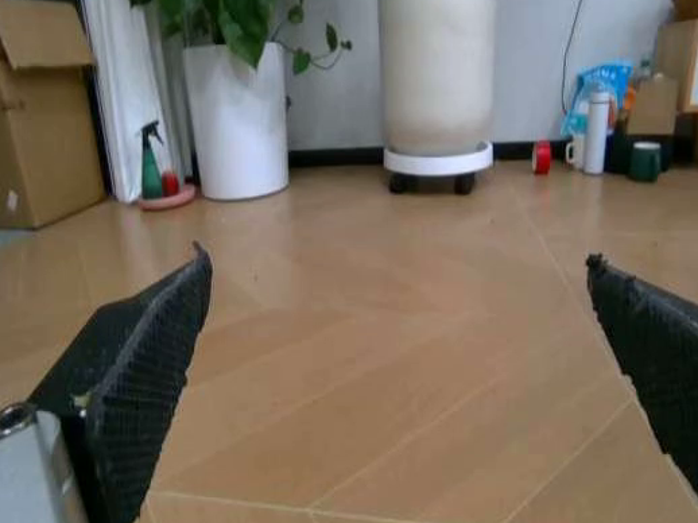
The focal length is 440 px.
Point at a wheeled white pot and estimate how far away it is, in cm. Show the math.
Pixel: (437, 70)
Edges: (381, 84), (491, 87)
Size in the image = √((491 − 381)² + (87 − 84)²) = 110 px
Actual size ≈ 37.3 cm
Depth = focal length × actual size ÷ size in the image = 440 × 37.3 ÷ 110 = 149.2 cm
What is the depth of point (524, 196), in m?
1.47
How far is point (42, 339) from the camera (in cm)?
85.5
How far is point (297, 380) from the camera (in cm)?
69.5
